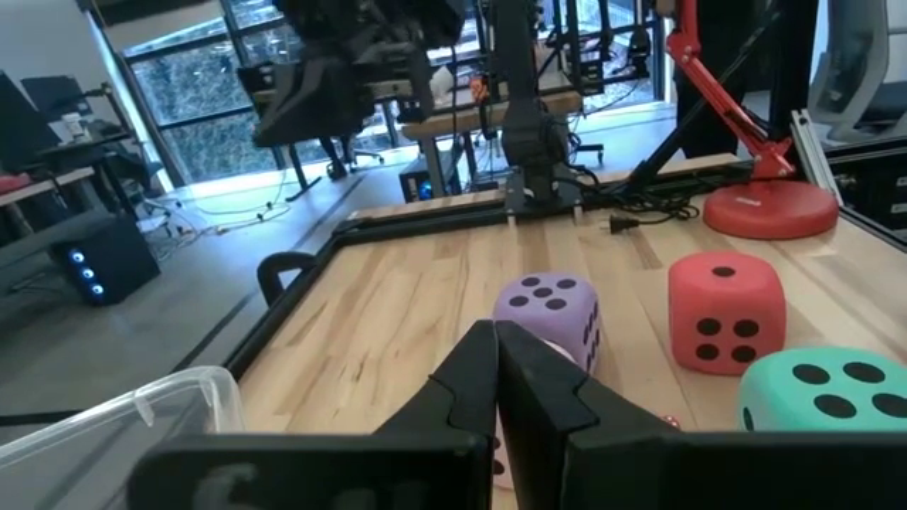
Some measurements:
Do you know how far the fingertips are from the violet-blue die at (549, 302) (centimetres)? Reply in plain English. The distance from the fingertips to the violet-blue die at (549, 302) is 28 cm.
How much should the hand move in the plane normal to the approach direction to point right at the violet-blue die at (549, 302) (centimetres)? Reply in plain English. The alignment correction needed for the violet-blue die at (549, 302) in the gripper frame is 7 cm right and 11 cm down.
